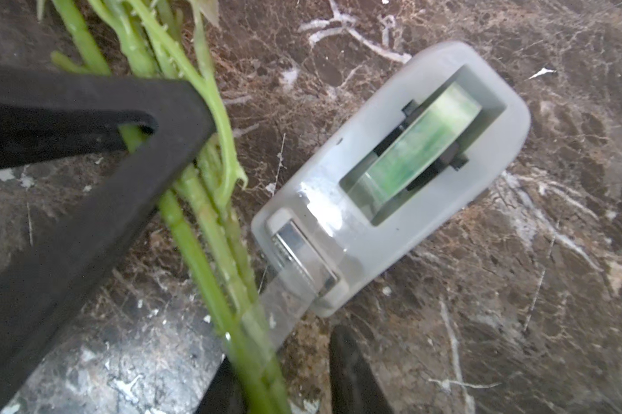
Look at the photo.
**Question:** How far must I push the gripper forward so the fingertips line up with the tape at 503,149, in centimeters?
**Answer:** Around 4.2 cm to go.

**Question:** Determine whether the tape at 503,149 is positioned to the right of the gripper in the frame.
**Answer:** yes

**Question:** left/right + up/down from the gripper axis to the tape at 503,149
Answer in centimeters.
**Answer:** Move the gripper 7.9 cm right and 4.6 cm up.

